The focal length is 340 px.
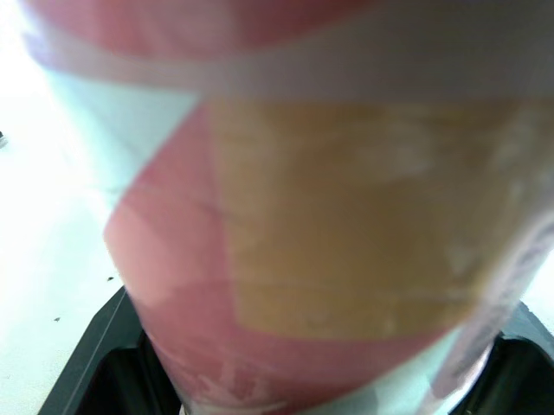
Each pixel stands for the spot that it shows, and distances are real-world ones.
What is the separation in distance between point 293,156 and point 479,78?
0.091ft

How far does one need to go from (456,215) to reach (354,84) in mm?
25

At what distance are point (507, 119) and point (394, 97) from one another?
0.018 meters

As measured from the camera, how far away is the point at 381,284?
5.1 centimetres

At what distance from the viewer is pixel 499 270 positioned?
0.062m

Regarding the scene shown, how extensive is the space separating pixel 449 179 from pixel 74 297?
11.5 centimetres

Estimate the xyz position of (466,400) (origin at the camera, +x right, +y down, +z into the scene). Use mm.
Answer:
(36, 36, 63)

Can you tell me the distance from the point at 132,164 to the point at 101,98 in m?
0.013

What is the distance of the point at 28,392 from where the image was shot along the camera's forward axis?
0.298ft

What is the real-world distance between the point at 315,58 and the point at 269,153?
0.046 feet

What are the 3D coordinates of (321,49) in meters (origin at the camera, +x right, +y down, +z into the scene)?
(0.006, -0.021, 0.045)

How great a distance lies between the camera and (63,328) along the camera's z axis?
10.3 cm

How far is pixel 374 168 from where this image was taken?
4.8 cm

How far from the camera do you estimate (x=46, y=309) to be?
108 millimetres

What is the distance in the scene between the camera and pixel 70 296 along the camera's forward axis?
0.111 m

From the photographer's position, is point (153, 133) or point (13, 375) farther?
point (13, 375)

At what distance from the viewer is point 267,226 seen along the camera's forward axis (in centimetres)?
5.0

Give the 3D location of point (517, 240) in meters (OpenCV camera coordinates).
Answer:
(0.044, 0.006, 0.061)

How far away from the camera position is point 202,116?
0.050 m

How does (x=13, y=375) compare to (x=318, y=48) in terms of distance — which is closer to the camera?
(x=318, y=48)
